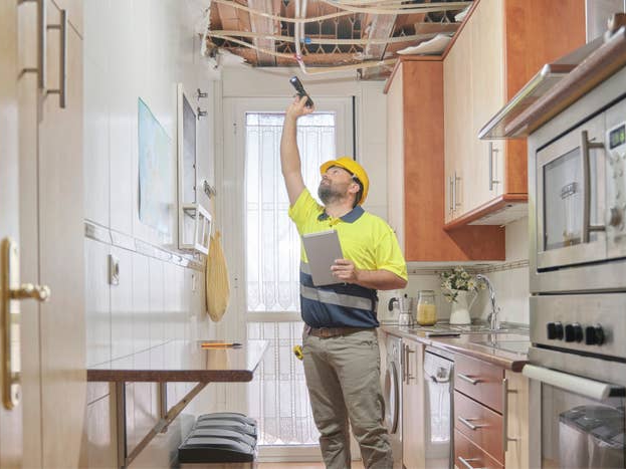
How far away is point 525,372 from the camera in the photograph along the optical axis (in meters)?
1.85

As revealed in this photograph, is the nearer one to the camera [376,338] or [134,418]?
[134,418]

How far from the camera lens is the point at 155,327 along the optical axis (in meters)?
2.78

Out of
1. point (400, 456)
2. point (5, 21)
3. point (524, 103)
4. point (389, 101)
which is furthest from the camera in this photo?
point (389, 101)

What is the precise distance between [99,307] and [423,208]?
2597 mm

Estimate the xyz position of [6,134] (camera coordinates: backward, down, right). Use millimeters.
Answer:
(-1038, -144, -439)

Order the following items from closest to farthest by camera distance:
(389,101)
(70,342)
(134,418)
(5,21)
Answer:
(5,21), (70,342), (134,418), (389,101)

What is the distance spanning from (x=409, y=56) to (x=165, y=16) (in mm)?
1630

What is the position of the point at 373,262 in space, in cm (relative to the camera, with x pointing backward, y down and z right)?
(-322, 13, 27)

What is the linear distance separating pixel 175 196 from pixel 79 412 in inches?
74.3

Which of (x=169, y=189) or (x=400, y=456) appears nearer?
(x=169, y=189)

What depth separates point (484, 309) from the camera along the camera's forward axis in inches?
171

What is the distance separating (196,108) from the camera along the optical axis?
401 cm

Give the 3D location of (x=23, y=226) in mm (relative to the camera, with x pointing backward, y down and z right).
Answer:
(-1174, -13, -469)

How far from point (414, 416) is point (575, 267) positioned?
2.18 meters

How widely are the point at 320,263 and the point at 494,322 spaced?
117 centimetres

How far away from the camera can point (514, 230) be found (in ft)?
12.9

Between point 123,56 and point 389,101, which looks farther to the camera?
point 389,101

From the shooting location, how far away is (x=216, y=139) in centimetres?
493

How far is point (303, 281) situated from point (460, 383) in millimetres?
867

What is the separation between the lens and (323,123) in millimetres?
4996

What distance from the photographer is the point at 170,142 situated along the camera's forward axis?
325 cm

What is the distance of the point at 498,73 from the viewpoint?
3.01 metres
